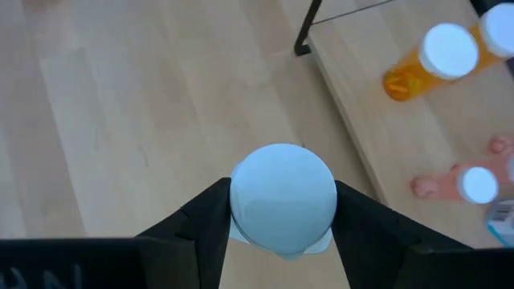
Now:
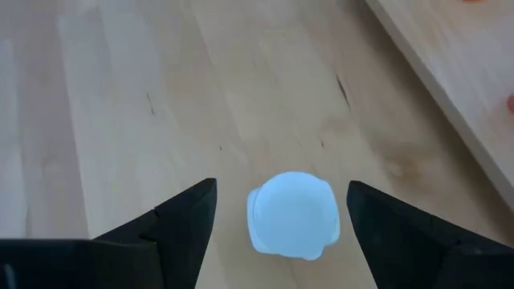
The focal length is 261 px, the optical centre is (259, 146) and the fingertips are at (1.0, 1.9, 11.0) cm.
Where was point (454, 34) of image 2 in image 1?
[383, 123]
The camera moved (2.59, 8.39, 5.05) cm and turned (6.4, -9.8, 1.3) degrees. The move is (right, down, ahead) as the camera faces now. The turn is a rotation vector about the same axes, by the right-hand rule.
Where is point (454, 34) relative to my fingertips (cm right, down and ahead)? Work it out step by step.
In image 1: (383, 123)
Lens distortion: small
Corrected for the turn = (383, 123) rotated by (-6.4, 9.8, -1.3) degrees = (442, 148)
Disparity in y = 148 - 34 = 114 px
Pixels from centre = 148 - 146 = 2 px
Depth = (focal length × move down - pixels from centre × move ahead) / disparity = (261 × 8.39 - 2 × 5.05) / 114 = (2189.79 - 10.1) / 114 = 2179.69 / 114 = 19.1 cm
Right of the camera ≈ 14.5 cm
Down from the camera ≈ -8.4 cm
Offset = (right, down, depth) - fingertips = (14.5, -8.4, 19.1) - (1.0, 1.9, 11.0) = (13.5, -10.3, 8.1) cm
Is that point where the fingertips would close? no
